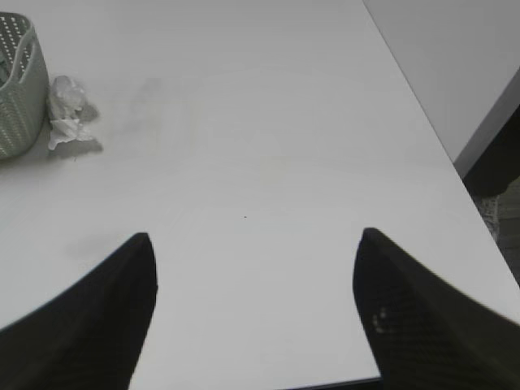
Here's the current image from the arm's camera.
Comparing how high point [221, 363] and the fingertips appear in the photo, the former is lower.
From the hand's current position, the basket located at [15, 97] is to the left.
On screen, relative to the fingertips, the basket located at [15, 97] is higher.
